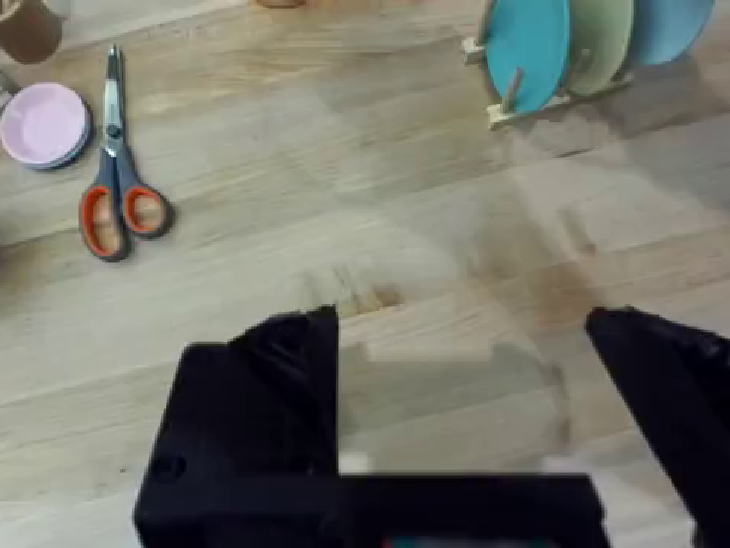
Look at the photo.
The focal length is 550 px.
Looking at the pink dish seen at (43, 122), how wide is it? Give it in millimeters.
80 mm
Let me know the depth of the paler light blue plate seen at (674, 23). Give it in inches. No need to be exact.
15 in
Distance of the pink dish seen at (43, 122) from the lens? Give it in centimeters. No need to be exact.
50 cm
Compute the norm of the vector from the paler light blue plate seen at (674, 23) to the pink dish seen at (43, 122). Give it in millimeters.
513 mm
